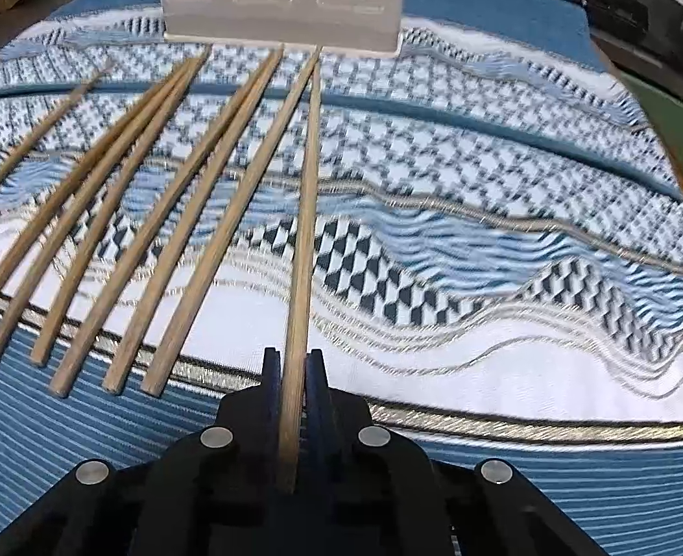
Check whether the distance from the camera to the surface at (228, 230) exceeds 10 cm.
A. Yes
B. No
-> A
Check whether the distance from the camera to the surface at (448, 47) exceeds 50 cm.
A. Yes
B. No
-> B
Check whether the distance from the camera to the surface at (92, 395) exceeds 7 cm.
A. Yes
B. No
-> A
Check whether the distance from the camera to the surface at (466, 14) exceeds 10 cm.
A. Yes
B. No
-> A
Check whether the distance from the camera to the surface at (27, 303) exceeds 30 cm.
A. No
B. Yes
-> A
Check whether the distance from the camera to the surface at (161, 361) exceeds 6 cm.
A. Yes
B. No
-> A
